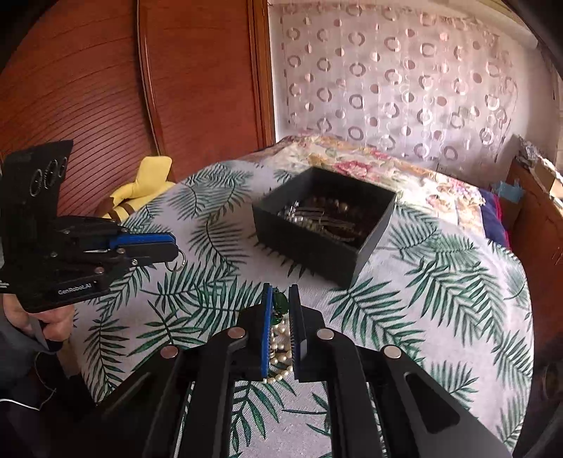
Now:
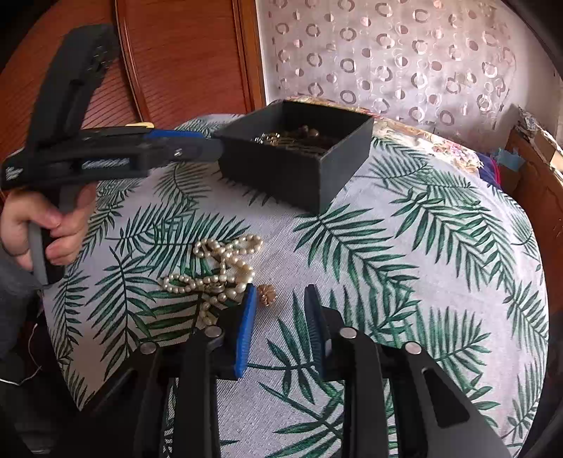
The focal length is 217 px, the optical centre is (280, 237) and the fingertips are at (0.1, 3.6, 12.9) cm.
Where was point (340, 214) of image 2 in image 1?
[365, 287]
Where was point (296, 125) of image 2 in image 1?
[324, 193]
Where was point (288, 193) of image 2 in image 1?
[324, 270]
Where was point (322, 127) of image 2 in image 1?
[351, 200]
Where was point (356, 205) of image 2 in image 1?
[378, 278]
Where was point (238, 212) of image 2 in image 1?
[278, 282]
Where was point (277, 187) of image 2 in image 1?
[313, 263]
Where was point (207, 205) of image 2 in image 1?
[247, 272]
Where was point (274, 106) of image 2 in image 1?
[305, 174]
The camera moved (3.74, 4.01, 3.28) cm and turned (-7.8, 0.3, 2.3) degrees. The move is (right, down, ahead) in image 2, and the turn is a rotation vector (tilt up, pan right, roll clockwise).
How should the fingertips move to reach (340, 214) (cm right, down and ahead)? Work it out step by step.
In image 1: (365, 287)
Lens distortion: too large to triangulate
Estimated depth ≈ 18.6 cm
Right of the camera ≈ 5.3 cm
Down from the camera ≈ -2.1 cm
Offset = (right, down, depth) - fingertips = (5.3, -2.1, 18.6) - (0.1, 3.6, 12.9) = (5.2, -5.7, 5.7) cm
Is that point where the fingertips would close? no
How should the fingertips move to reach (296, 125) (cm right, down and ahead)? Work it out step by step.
In image 1: (324, 193)
Lens distortion: too large to triangulate
Estimated depth ≈ 26.5 cm
Right of the camera ≈ 2.1 cm
Down from the camera ≈ -15.1 cm
Offset = (right, down, depth) - fingertips = (2.1, -15.1, 26.5) - (0.1, 3.6, 12.9) = (2.0, -18.7, 13.6) cm
Is that point where the fingertips would close? no
